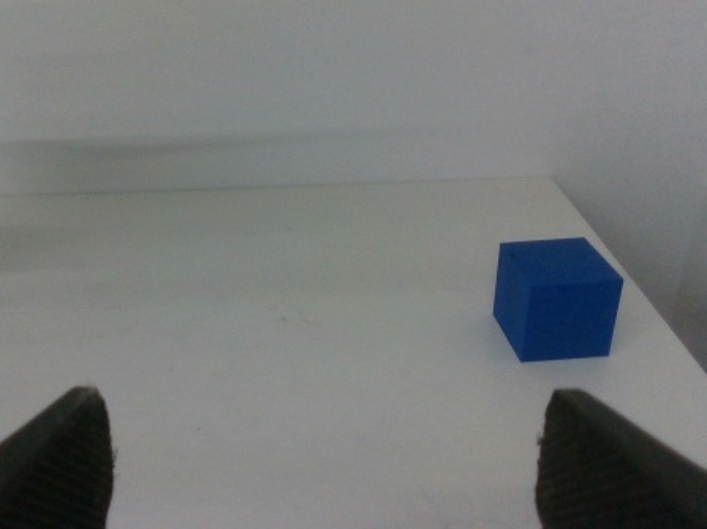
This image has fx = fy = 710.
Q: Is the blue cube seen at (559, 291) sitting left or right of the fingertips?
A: Pretty sure it's right.
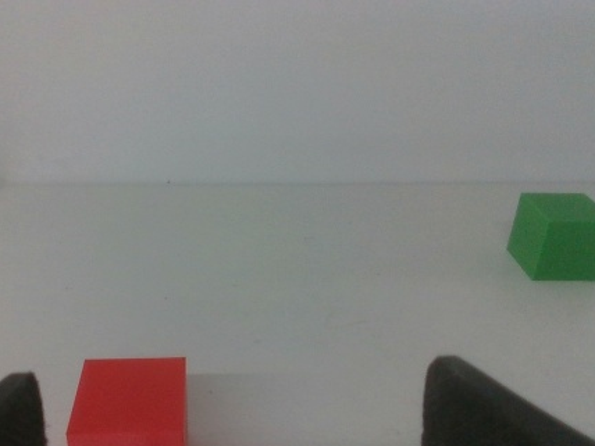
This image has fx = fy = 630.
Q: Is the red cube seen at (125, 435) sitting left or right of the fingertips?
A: Pretty sure it's left.
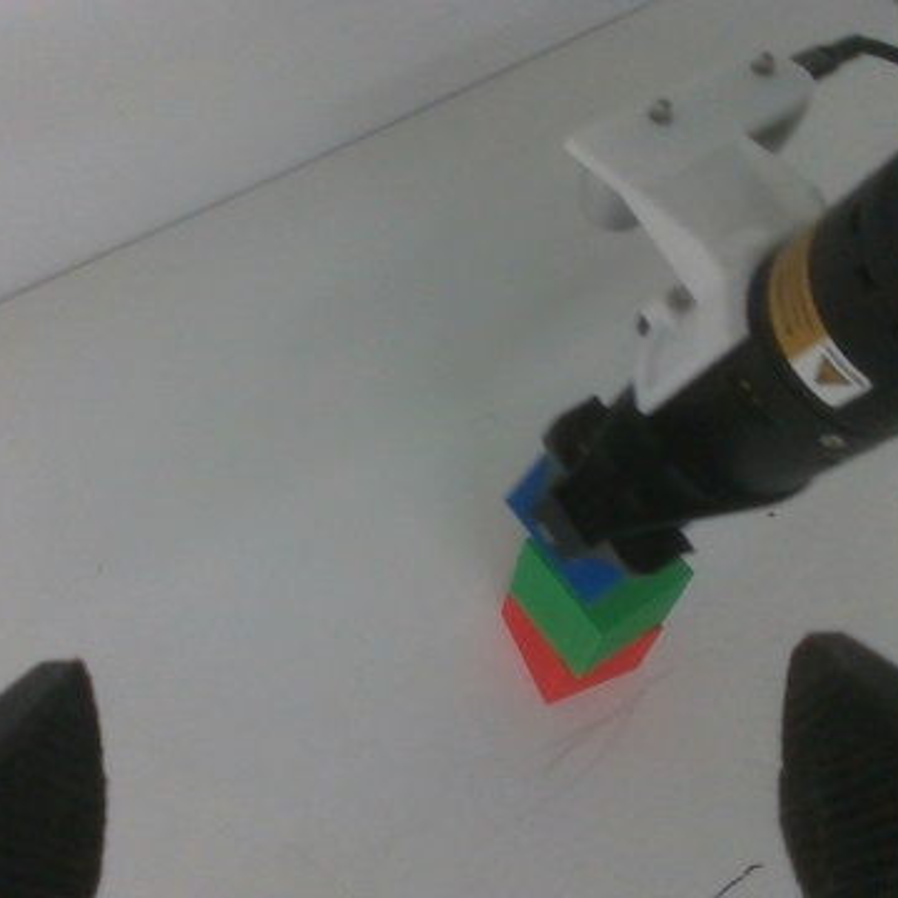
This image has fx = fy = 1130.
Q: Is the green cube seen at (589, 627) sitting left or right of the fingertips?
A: Pretty sure it's right.
